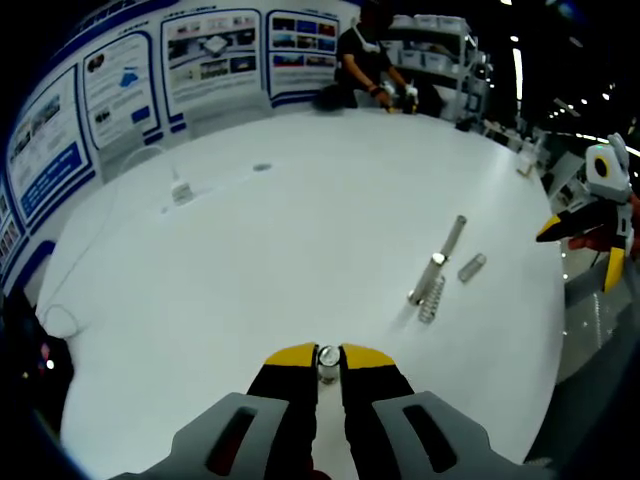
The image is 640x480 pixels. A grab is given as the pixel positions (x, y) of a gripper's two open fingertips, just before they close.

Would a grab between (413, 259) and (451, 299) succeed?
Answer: Yes

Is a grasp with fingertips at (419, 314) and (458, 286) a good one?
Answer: No

